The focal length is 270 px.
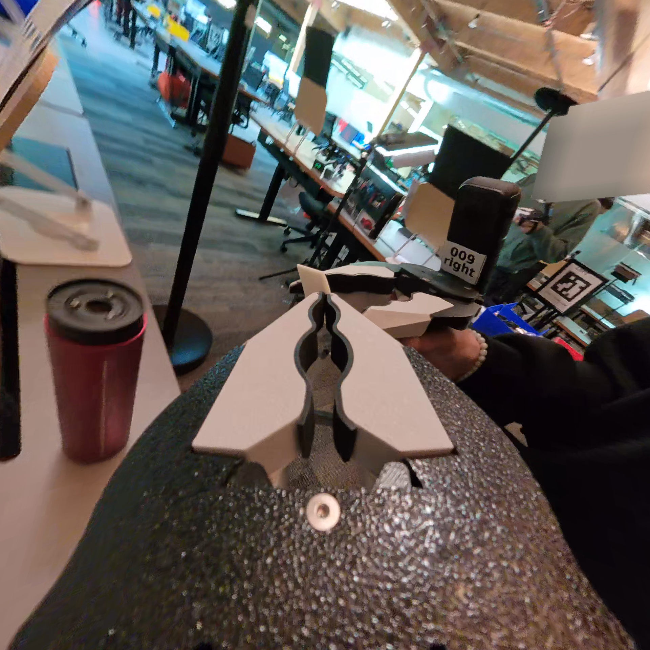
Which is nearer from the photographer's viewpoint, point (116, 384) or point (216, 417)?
point (216, 417)

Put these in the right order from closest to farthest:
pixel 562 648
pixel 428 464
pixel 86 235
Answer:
pixel 562 648
pixel 428 464
pixel 86 235

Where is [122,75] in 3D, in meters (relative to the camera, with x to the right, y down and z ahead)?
(-2.908, -3.589, 3.920)

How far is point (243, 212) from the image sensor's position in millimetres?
2584

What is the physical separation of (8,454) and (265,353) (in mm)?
370

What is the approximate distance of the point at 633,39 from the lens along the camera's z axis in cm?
228.8

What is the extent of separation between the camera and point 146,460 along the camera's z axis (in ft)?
0.203

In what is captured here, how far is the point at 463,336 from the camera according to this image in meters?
0.252

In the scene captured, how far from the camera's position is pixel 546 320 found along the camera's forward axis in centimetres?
258.1

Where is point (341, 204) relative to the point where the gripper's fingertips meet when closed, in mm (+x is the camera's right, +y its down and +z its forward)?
(90, -648, 1345)

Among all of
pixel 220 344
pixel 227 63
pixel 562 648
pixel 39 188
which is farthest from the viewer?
pixel 220 344

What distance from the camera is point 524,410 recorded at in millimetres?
293

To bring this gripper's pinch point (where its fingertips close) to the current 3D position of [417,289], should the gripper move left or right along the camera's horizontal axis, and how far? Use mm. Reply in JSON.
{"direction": "right", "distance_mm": 80}

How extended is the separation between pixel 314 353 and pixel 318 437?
1.313 metres

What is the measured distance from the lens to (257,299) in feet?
6.016

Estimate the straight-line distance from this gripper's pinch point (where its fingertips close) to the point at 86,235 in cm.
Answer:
55.0

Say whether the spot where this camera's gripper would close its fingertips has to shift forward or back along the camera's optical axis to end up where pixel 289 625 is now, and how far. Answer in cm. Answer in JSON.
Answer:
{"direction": "back", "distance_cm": 11.5}

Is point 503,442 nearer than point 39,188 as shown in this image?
Yes

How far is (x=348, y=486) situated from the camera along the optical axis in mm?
1206

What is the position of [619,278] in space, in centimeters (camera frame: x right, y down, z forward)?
(298.8, -47.3, 277.1)

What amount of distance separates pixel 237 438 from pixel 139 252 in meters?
1.939

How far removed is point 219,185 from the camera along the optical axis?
287.6 cm

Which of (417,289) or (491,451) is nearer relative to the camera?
(491,451)

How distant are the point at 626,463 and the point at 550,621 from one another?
301 millimetres

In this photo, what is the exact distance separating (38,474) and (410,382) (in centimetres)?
39.3

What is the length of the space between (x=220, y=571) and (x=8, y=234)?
66.4 centimetres

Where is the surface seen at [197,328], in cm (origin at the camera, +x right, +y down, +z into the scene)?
(-61.8, 1.9, 131.8)
